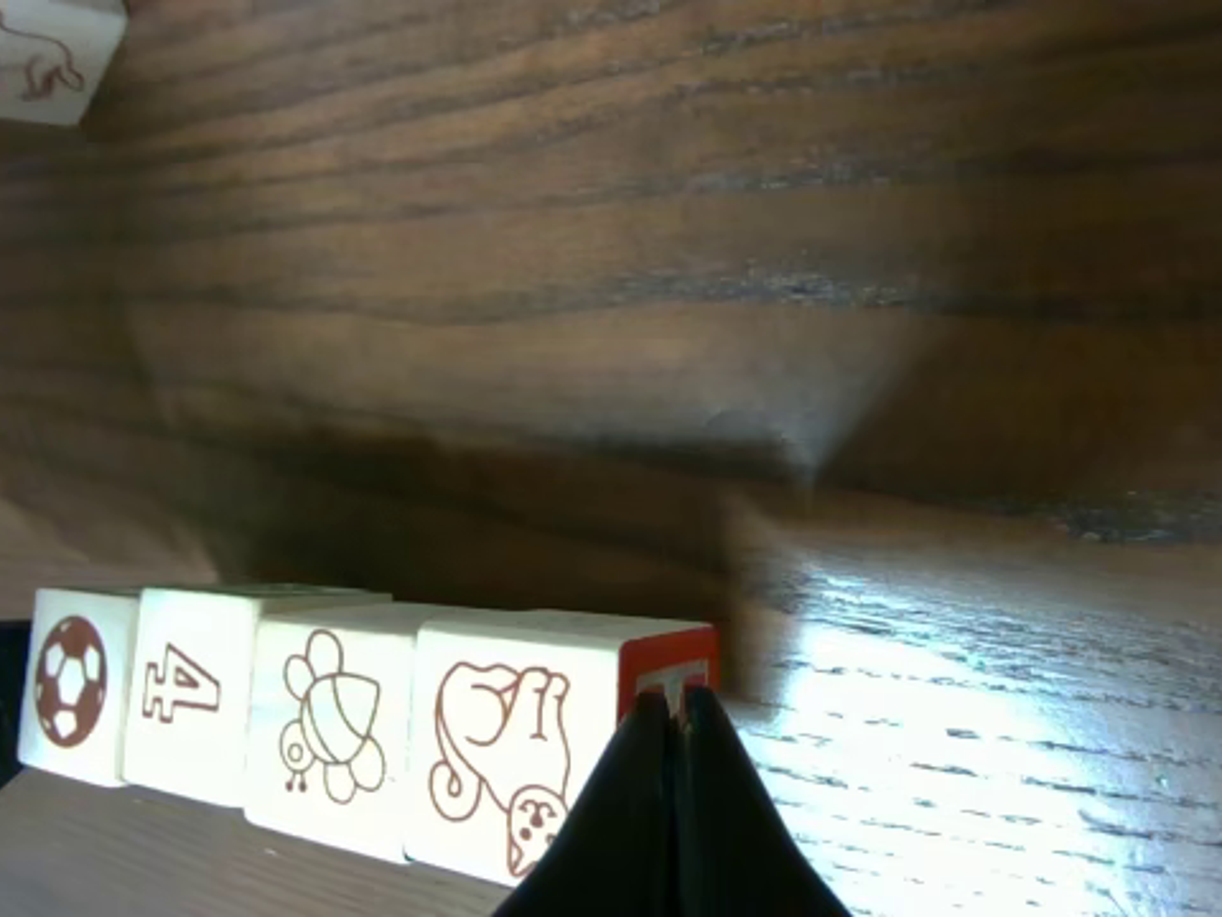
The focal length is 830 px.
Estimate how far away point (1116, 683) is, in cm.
10.2
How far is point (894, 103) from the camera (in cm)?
9.9
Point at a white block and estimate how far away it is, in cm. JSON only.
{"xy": [85, 622], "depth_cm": 13.8}
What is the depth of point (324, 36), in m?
0.133
